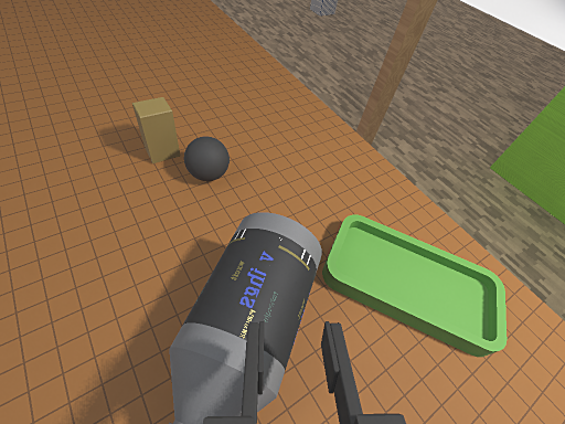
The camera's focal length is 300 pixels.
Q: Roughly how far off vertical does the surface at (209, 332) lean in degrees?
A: 69 degrees.
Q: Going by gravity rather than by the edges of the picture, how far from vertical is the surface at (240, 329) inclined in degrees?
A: 86 degrees.
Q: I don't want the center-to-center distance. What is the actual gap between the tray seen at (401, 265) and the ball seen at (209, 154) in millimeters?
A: 121 millimeters.
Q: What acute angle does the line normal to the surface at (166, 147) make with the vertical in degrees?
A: 90 degrees.
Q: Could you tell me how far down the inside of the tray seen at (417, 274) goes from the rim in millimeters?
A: 10 millimeters.
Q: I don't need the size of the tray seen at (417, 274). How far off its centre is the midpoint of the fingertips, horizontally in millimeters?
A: 137 millimeters.
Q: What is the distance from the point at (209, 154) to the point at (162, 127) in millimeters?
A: 55 millimeters.
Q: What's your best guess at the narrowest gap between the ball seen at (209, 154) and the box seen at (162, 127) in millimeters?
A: 18 millimeters.
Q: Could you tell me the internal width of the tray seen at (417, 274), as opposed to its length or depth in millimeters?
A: 58 millimeters.
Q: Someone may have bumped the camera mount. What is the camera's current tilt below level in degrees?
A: 52 degrees.
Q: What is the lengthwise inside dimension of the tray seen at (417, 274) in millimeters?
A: 129 millimeters.
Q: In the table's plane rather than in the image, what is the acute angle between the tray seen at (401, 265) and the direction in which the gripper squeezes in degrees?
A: 25 degrees.
